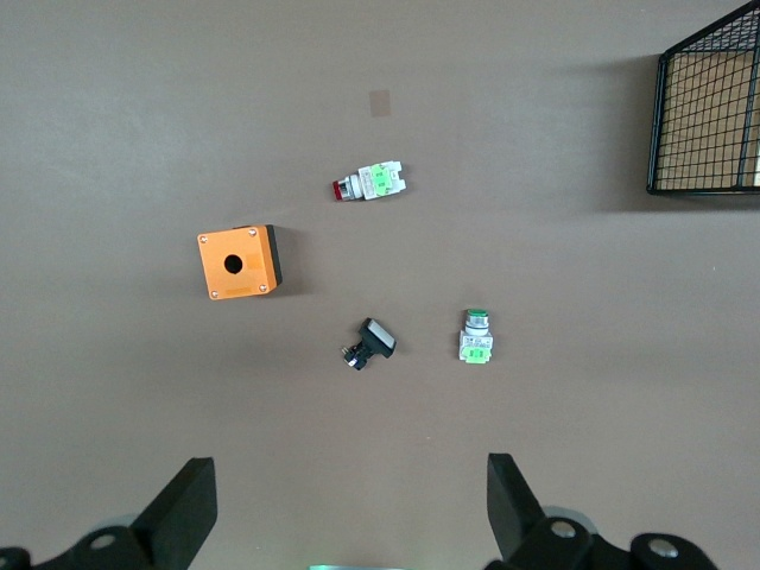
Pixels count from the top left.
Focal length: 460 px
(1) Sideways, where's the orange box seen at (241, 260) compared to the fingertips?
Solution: Estimate: 15.2 centimetres left.
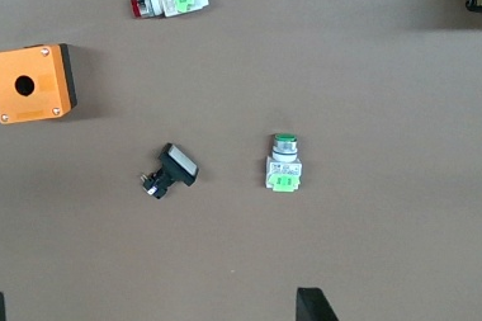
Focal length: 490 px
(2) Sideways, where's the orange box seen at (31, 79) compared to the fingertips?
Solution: Estimate: 15.5 centimetres left.
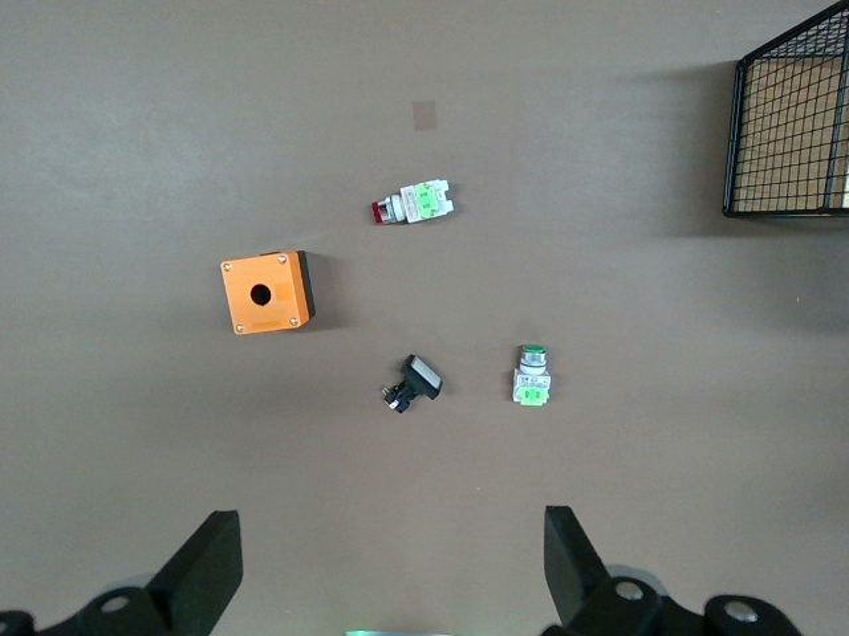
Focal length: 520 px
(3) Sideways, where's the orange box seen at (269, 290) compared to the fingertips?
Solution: Estimate: 15.2 centimetres left.
